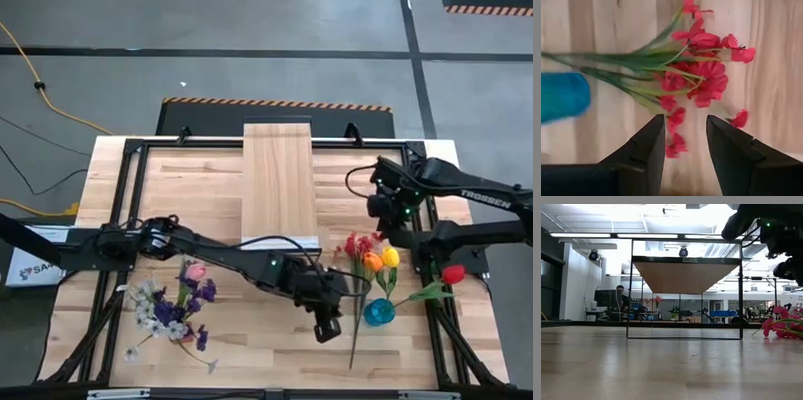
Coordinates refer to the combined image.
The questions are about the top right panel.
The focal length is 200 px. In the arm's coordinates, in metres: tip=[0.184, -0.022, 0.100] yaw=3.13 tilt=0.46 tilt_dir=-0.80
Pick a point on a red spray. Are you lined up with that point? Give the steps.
Red spray: pixel (699, 76)
Where the gripper would land: (711, 102)
Gap right in the picture ≈ -0.010 m
Gap up in the picture ≈ 0.026 m
Picture right, in the arm's axes = (cos(yaw), sin(yaw)) = (cos(3.13), sin(3.13)) = (-1.000, 0.012)
Picture up, in the arm's axes = (-sin(yaw), cos(yaw)) = (-0.012, -1.000)
Move = gap right · picture right + gap up · picture up = -0.010 · (-1.000, 0.012) + 0.026 · (-0.012, -1.000) = (0.010, -0.026) m
Goal = tip + move = (0.184, -0.022) + (0.010, -0.026) = (0.194, -0.048) m
Length of the move = √(0.010² + (-0.026)²) = 0.028 m
Lined up (within 0.02 m)? 0.028 ≥ 0.02, so no
